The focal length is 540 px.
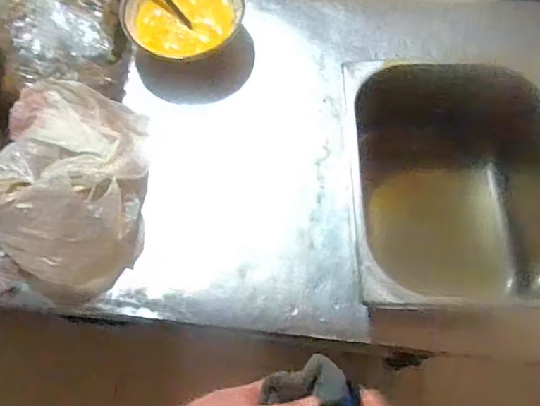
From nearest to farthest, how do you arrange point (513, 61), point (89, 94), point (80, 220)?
1. point (80, 220)
2. point (89, 94)
3. point (513, 61)

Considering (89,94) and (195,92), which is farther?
(195,92)

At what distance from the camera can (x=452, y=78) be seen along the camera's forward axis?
0.781 metres

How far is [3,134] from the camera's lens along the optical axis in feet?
2.565

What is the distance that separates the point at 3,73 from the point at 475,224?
0.738 meters

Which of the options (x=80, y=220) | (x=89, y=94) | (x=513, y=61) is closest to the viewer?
(x=80, y=220)

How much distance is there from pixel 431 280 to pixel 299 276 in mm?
230

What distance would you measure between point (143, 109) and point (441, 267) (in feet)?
1.744

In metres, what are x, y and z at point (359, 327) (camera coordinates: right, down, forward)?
(0.116, 0.164, 0.743)

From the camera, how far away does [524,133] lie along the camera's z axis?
741mm

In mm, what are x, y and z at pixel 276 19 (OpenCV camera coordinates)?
(12, -317, 911)

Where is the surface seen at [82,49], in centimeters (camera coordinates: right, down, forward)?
(-27.7, -22.5, 75.4)

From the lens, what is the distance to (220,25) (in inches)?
33.22

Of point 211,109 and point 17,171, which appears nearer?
point 17,171

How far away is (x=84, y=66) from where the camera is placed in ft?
2.538

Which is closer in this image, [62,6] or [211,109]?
[62,6]

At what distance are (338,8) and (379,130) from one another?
0.224 m

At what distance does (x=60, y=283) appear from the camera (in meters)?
0.707

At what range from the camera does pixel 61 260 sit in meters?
0.696

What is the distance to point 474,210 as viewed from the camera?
811mm

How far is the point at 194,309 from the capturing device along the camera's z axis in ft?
2.398

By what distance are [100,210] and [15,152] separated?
0.157 metres

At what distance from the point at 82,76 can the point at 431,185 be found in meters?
0.551
